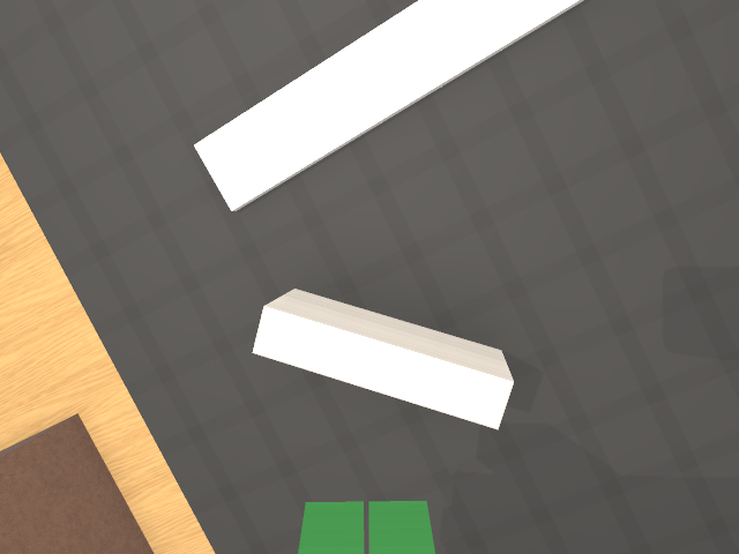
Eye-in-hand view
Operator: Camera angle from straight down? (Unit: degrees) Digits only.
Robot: 11
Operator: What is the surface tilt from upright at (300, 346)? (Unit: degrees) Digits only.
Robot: 90
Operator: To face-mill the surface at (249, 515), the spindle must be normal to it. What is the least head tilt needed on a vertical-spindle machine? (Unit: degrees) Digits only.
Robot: 0
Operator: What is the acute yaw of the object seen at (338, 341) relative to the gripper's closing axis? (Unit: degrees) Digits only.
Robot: 16
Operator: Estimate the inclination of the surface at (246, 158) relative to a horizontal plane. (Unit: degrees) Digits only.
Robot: 0
